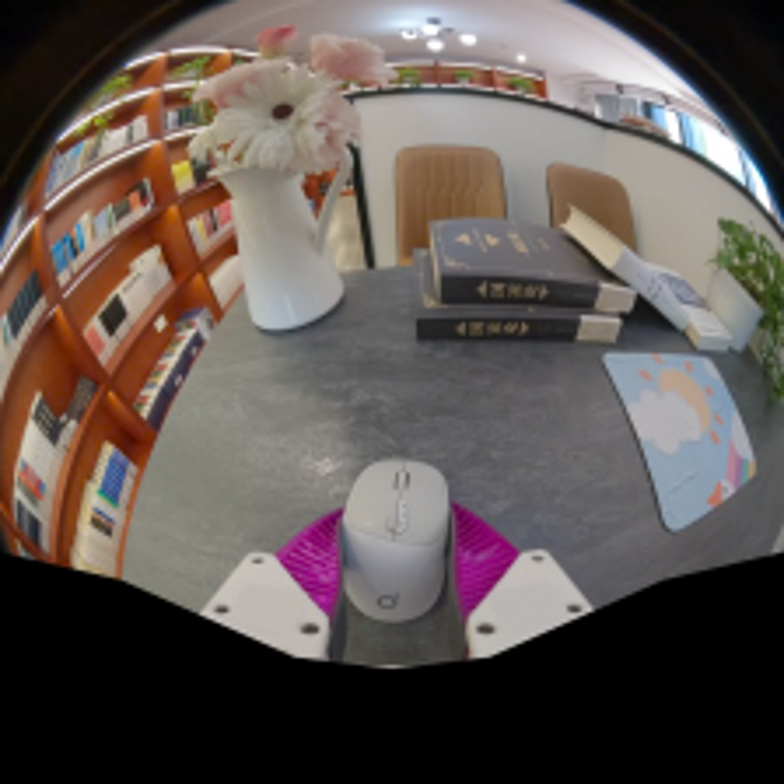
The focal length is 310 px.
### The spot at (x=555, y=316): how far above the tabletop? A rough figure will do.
30 millimeters

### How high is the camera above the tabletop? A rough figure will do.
202 millimeters

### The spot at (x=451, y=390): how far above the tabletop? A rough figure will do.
0 millimeters

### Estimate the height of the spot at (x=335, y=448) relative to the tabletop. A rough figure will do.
0 millimeters

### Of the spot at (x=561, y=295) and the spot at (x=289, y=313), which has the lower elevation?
The spot at (x=289, y=313)

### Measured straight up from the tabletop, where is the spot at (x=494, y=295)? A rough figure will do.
42 millimeters

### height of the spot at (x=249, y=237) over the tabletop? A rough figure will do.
118 millimeters

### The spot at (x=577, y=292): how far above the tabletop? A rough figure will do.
50 millimeters

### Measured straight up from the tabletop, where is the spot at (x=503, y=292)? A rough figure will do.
46 millimeters

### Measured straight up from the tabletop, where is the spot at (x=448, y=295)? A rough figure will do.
43 millimeters

